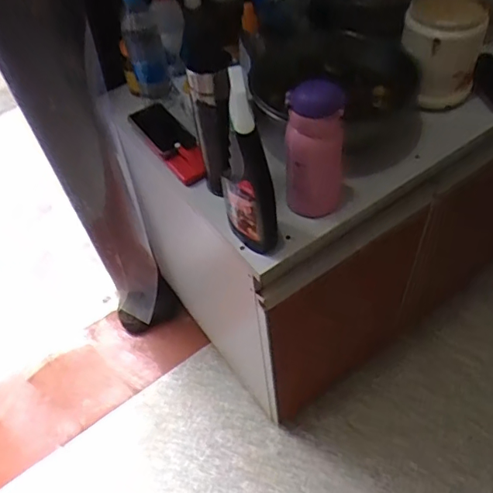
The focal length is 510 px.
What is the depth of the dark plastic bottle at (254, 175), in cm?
66.4
